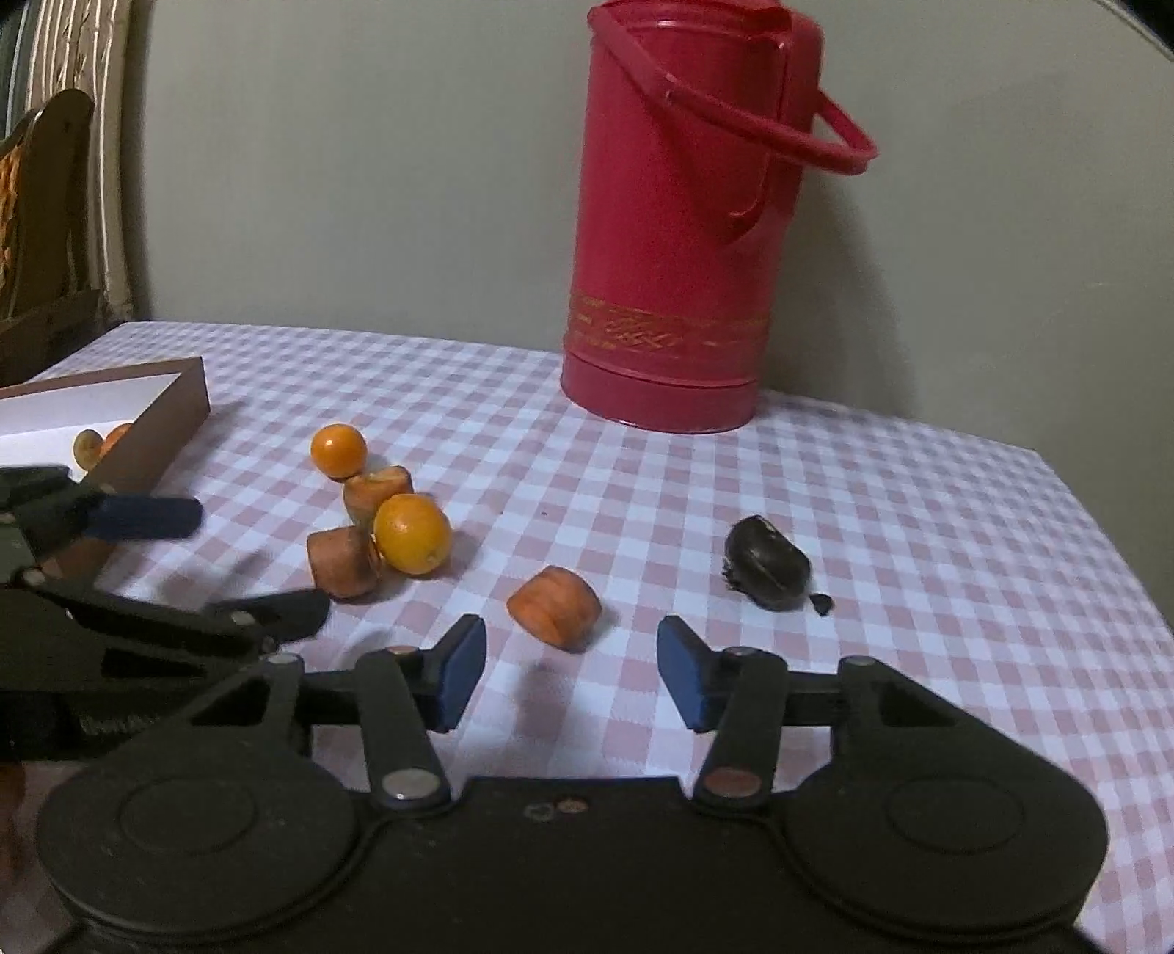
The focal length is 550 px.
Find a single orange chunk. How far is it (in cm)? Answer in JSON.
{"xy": [554, 605], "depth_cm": 19.1}
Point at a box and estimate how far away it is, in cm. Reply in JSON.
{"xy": [169, 418], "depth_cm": 28.1}
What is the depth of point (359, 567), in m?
0.201
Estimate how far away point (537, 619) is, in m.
0.191
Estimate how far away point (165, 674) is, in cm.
9.3
